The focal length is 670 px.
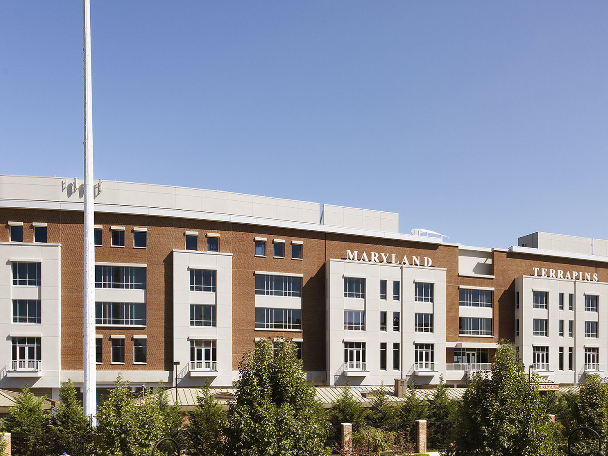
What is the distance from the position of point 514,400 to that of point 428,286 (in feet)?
159

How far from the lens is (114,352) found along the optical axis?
57372 millimetres

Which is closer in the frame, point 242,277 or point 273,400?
point 273,400

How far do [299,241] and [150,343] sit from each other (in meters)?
15.6

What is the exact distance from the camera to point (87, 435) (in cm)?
4267

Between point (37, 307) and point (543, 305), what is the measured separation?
160ft

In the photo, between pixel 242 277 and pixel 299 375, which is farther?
pixel 242 277

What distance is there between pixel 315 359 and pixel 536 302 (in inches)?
1018

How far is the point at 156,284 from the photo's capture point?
58510mm

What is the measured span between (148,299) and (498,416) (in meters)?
44.5

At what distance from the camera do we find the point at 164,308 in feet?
192

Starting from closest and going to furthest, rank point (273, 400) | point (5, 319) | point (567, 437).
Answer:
point (273, 400) → point (567, 437) → point (5, 319)

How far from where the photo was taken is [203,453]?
1746 centimetres

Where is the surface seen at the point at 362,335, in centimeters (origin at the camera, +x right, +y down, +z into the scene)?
(558, 1012, 6205)

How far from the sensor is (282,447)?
1625 cm

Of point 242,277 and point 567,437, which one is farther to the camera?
point 242,277

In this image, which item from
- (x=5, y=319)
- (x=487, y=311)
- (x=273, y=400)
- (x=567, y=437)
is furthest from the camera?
(x=487, y=311)

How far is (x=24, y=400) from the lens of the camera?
44.9 metres

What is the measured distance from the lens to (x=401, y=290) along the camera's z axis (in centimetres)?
6432

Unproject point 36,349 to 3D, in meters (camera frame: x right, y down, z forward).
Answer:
(-20.70, 9.78, 56.48)

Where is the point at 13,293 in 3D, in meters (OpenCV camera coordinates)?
(-22.30, 5.30, 56.52)

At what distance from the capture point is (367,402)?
5524 centimetres

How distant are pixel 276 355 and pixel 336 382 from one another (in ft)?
144
